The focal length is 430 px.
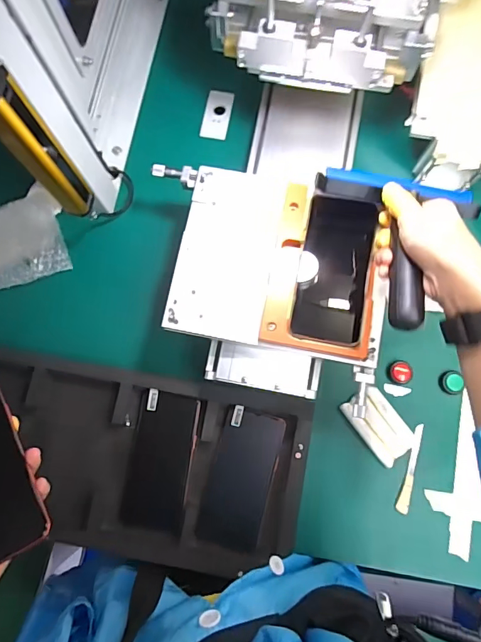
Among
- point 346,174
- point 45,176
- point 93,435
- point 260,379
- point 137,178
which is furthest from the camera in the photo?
point 137,178

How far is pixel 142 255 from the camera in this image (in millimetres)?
619

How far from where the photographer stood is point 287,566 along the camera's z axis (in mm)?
489

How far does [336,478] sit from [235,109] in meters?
0.542

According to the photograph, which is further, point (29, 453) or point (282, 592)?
point (282, 592)

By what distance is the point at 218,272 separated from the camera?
0.487 metres

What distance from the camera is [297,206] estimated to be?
1.566ft

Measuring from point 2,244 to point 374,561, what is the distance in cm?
63.3

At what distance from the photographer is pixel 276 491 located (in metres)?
0.529

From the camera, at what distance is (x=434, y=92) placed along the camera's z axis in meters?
0.513

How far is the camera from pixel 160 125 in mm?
633

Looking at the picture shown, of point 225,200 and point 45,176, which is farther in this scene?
point 225,200

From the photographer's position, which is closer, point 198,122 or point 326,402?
point 326,402

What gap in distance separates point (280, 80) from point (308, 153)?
10.2cm

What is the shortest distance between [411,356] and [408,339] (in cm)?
2.3

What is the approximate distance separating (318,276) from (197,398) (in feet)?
1.082

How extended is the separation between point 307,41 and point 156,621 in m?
0.573

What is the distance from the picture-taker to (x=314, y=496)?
56.5 cm

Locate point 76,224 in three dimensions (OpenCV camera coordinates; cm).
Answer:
(-22.9, -13.4, 59.9)

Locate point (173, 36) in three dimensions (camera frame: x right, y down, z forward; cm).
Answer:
(-10.1, -43.0, 64.8)

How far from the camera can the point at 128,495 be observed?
0.539 meters

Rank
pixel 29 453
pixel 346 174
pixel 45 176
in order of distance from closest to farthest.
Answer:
1. pixel 29 453
2. pixel 45 176
3. pixel 346 174

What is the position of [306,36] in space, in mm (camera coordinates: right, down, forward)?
(64, -278, 420)
